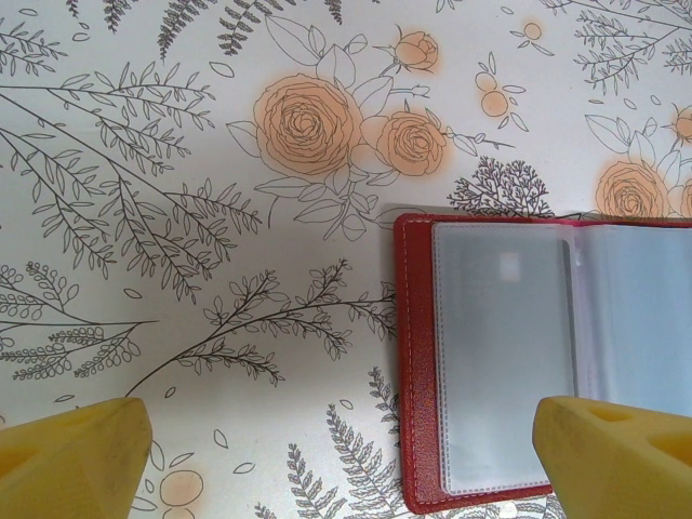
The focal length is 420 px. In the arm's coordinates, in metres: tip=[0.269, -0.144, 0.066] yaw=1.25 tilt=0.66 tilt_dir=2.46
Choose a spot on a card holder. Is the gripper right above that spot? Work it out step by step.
Card holder: pixel (476, 358)
Going straight down, the gripper lands at: (316, 384)
Offset right in the picture ~ 0.060 m
Offset up in the picture ~ 0.007 m
Picture right, in the arm's axes = (cos(yaw), sin(yaw)) = (cos(1.25), sin(1.25)) = (0.315, 0.949)
Picture up, in the arm's axes = (-sin(yaw), cos(yaw)) = (-0.949, 0.315)
Move = offset right * picture right + offset up * picture up = 0.060 * (0.315, 0.949) + 0.007 * (-0.949, 0.315) = (0.012, 0.059) m
Target = tip + move = (0.269, -0.144) + (0.012, 0.059) = (0.281, -0.085) m
Distance to move = sqrt(0.012**2 + 0.059**2) = 0.060 m
Lined up (within 0.02 m)? 0.060 >= 0.02, so no
